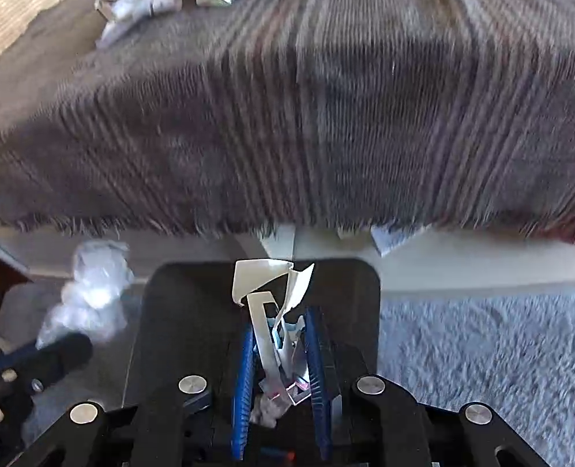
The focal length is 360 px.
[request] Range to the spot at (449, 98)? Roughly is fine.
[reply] 16 cm
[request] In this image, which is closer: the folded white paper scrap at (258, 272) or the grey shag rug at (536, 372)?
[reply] The folded white paper scrap
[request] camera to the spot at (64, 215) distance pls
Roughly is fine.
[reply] 31 cm
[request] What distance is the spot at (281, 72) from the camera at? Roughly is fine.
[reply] 16 cm
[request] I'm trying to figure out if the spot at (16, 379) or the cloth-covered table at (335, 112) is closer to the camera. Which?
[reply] The spot at (16, 379)
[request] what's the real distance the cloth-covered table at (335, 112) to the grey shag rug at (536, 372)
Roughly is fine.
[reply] 43 cm
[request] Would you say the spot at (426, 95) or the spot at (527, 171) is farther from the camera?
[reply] The spot at (527, 171)
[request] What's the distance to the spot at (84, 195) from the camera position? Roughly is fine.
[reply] 27 cm
